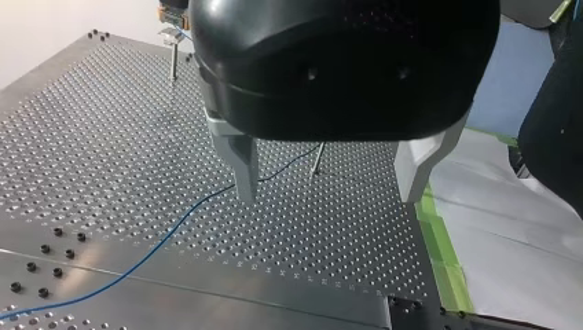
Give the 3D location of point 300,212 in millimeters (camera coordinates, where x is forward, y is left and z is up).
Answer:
(687, -7, -57)

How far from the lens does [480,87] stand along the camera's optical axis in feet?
4.28

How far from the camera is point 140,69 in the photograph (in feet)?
3.12

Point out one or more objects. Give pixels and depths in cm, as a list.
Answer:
- thin post (316,160): 77.6 cm

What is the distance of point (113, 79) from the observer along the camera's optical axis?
34.98 inches

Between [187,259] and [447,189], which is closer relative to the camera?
[187,259]

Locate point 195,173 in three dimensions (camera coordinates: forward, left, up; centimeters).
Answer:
(70.1, 16.8, 0.7)

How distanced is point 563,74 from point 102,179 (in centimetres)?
101.9

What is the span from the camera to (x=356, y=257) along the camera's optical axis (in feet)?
2.08

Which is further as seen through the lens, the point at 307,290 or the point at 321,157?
the point at 321,157

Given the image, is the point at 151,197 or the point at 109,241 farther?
the point at 151,197

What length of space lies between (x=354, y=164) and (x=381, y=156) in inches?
3.34

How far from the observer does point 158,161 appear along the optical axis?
0.70 m

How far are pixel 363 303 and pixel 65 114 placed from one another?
60.4 cm

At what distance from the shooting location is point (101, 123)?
0.75 metres

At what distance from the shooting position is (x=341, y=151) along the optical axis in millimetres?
871

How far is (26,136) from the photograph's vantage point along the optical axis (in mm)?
677

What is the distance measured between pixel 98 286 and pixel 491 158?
931mm
